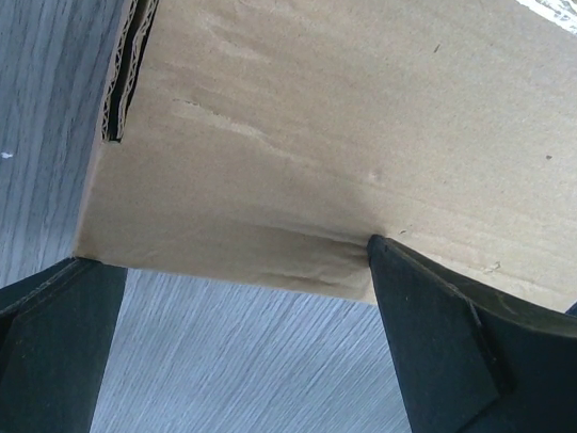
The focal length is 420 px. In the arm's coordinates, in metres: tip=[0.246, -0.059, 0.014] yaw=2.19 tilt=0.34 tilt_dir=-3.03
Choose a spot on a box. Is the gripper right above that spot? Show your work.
Box: pixel (343, 106)
Where the gripper would land: (249, 244)
Offset right in the image: about 0.025 m
Offset up in the image: about 0.054 m
Image right, in the arm's axes = (cos(yaw), sin(yaw)) = (cos(2.19), sin(2.19)) = (-0.580, 0.814)
Image up, in the arm's axes = (-sin(yaw), cos(yaw)) = (-0.814, -0.580)
Move = offset right * image right + offset up * image up = 0.025 * (-0.580, 0.814) + 0.054 * (-0.814, -0.580) = (-0.058, -0.011) m
Target = tip + move = (0.246, -0.059) + (-0.058, -0.011) = (0.188, -0.070) m
Length of the move = sqrt((-0.058)^2 + (-0.011)^2) = 0.059 m
Lined up (within 0.02 m)? 0.059 >= 0.02, so no
